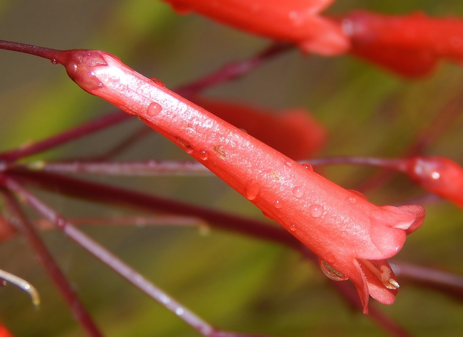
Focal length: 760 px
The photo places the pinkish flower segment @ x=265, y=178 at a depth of 5 centimeters.
